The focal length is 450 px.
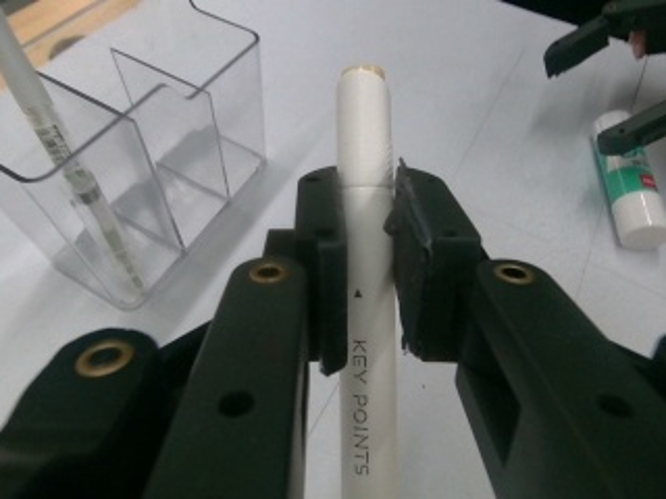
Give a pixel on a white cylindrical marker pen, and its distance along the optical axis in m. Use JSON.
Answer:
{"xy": [367, 273], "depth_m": 0.099}

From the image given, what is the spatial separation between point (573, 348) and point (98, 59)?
23.0cm

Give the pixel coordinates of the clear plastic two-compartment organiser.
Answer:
[105,188]

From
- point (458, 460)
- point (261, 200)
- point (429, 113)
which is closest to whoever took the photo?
point (458, 460)

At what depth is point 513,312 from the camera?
6.9 centimetres

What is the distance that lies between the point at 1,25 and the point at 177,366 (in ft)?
0.549

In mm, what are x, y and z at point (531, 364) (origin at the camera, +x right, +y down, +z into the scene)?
(26, 15, 60)

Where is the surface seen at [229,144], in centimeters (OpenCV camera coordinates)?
(-5.4, -5.5, 23.9)

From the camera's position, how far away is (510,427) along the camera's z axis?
72 mm

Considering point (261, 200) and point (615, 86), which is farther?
point (615, 86)

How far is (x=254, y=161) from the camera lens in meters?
0.276

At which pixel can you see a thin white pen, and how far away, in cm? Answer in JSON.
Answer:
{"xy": [50, 136], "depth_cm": 18.5}

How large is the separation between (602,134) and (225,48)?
21.7cm

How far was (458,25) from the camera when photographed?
38.9 centimetres

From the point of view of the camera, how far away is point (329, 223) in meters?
0.090

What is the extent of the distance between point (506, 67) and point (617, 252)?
0.581 feet

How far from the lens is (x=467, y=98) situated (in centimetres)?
33.5

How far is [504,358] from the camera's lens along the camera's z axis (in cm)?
6.7

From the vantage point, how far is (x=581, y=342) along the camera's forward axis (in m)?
0.063

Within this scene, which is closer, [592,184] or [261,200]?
[261,200]
